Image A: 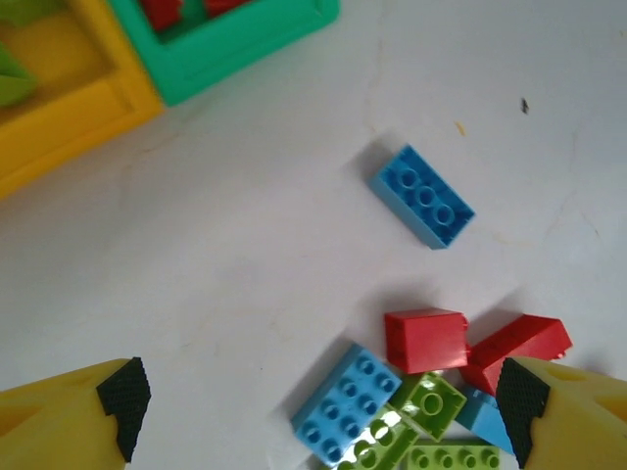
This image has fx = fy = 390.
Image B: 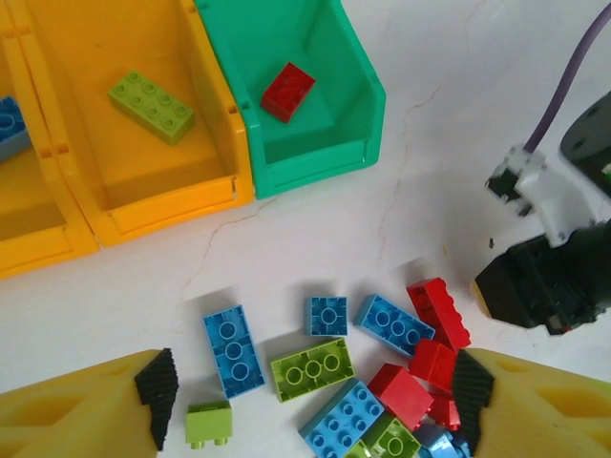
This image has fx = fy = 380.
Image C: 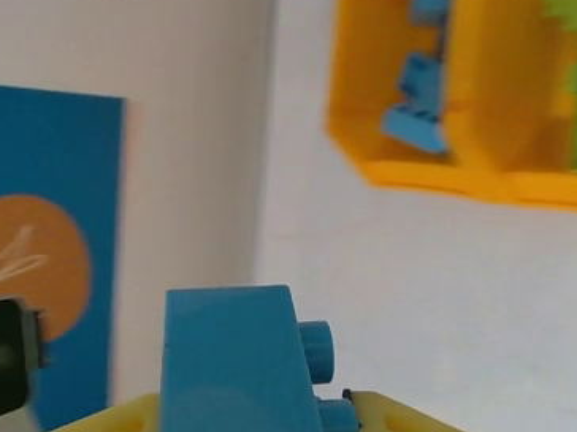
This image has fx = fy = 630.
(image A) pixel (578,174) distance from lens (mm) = 291
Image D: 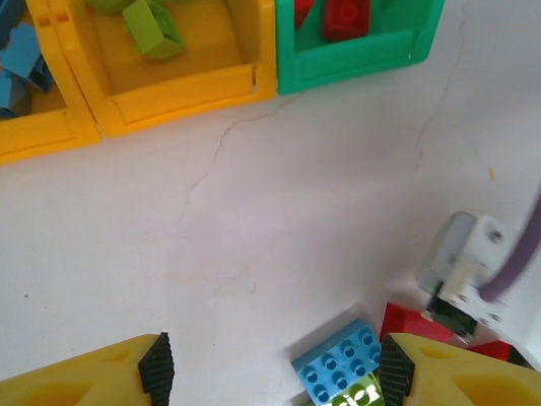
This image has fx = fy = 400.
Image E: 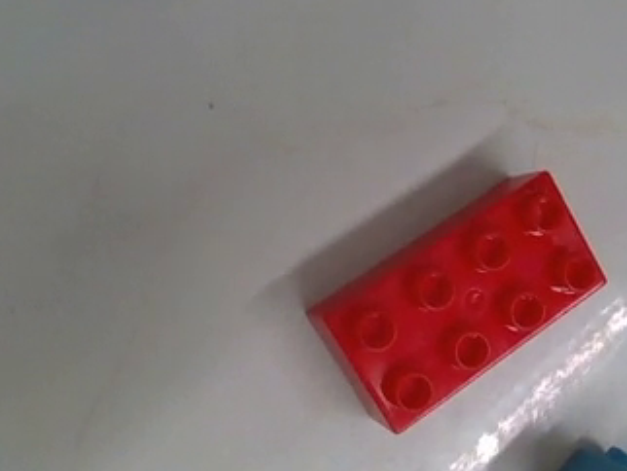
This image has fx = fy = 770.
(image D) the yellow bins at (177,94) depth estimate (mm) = 257
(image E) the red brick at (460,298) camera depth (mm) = 170
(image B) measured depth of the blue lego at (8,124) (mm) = 287
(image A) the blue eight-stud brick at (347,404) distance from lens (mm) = 222
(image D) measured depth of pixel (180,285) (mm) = 289
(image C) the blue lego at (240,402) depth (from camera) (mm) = 76
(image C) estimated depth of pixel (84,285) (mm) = 656
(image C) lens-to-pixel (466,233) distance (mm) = 451
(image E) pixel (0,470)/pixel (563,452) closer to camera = pixel (0,470)
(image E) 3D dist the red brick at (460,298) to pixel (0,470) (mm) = 107
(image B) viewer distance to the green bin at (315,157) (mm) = 315
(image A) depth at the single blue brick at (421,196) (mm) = 249
